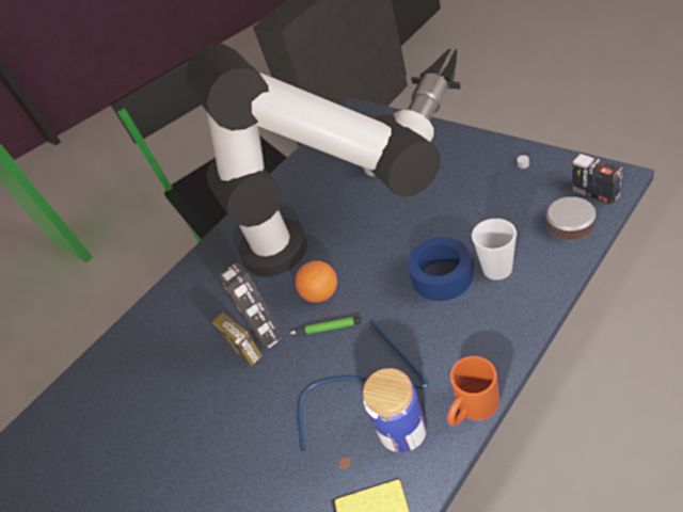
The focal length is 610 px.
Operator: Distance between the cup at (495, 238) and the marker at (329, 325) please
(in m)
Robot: About 0.338 m apart.
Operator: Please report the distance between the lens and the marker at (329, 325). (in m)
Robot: 1.107 m, roughly.
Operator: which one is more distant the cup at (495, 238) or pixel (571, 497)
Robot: It's pixel (571, 497).
